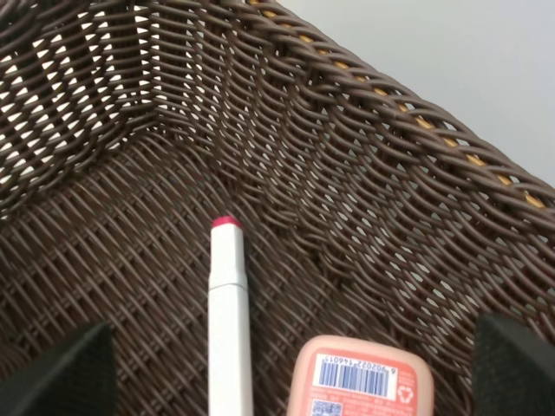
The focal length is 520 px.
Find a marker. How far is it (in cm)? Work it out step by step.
Pixel: (230, 321)
Edge pixels: (207, 317), (249, 316)
Apparent size = sqrt((249 - 207)^2 + (317 - 316)^2) = 42 px
Physical size ≈ 1.8 cm
Distance from the camera = focal length * physical size / apparent size = 520 * 1.8 / 42 = 22.3 cm
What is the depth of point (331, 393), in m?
0.189
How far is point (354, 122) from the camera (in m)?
0.211
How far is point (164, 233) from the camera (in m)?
0.264
